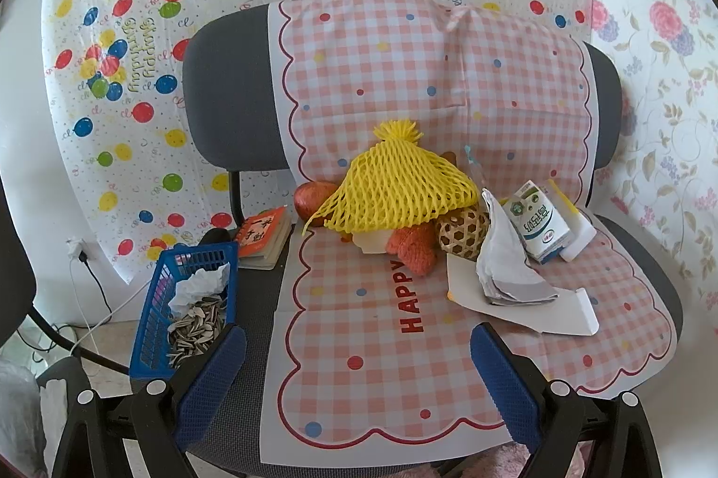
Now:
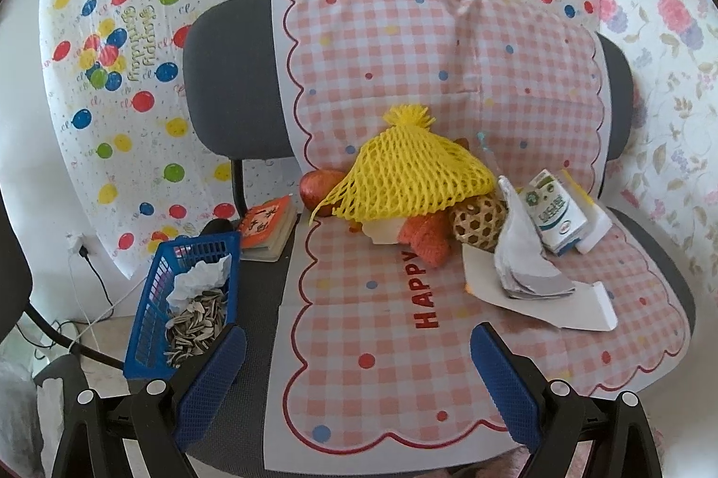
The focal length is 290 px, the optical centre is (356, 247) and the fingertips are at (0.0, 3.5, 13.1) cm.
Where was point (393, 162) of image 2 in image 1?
[381, 176]
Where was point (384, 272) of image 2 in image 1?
[373, 280]
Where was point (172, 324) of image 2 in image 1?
[174, 327]
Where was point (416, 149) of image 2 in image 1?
[403, 163]
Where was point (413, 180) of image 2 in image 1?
[400, 194]
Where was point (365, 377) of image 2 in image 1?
[354, 378]
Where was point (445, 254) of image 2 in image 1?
[431, 263]
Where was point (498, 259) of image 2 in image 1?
[480, 268]
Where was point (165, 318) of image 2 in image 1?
[167, 323]
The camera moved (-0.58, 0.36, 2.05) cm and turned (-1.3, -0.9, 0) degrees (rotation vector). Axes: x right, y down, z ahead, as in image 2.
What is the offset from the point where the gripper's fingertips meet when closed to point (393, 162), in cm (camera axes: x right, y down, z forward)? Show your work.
In image 1: (381, 176)
Lens distortion: small
Without the rotation = (381, 176) rotated by (1.3, 0.9, 0) degrees = (386, 169)
Shift in x = 386 − 393 = -7 px, too small to triangulate
Depth by eye ≈ 29.3 cm
Right of the camera ≈ 4.0 cm
Down from the camera ≈ -8.8 cm
From the fingertips = (right, down, depth) − fingertips = (4.0, -8.8, 29.3) − (0.0, 3.5, 13.1) = (4.0, -12.3, 16.2) cm
Between the fingers? no
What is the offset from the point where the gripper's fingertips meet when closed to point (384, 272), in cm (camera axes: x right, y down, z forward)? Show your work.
In image 1: (373, 280)
Lens distortion: small
Without the rotation = (373, 280) rotated by (1.3, 0.9, 0) degrees = (378, 273)
Shift in x = 378 − 384 = -6 px, too small to triangulate
Depth by eye ≈ 32.5 cm
Right of the camera = (x − centre x) × depth / focal length = (384 − 356) × 32.5 / 290 = 3.1 cm
Down from the camera = (y − centre y) × depth / focal length = (272 − 247) × 32.5 / 290 = 2.8 cm
From the fingertips = (right, down, depth) − fingertips = (3.1, 2.8, 32.5) − (0.0, 3.5, 13.1) = (3.1, -0.7, 19.4) cm
Between the fingers? no
